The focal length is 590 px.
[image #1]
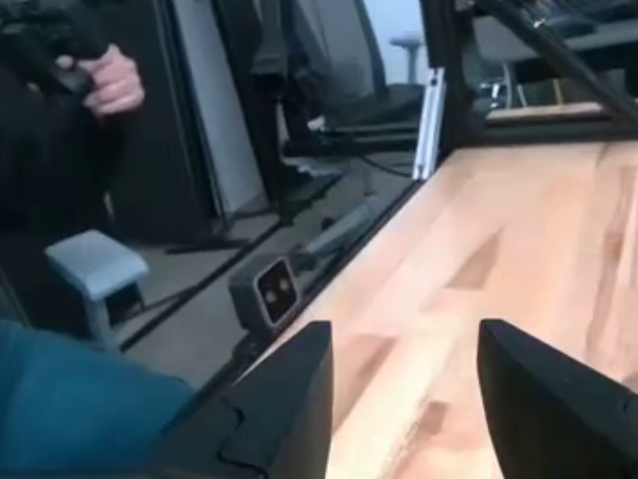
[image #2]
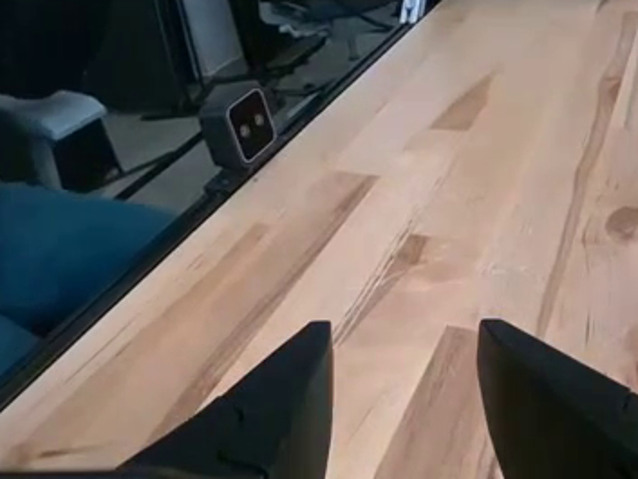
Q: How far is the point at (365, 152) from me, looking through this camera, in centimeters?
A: 44.3 cm
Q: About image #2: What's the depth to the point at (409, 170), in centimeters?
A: 40.8 cm
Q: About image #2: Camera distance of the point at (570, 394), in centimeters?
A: 7.2 cm
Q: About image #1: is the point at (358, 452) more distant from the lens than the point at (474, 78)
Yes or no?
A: no
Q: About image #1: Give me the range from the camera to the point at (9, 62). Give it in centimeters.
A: 63.7 cm
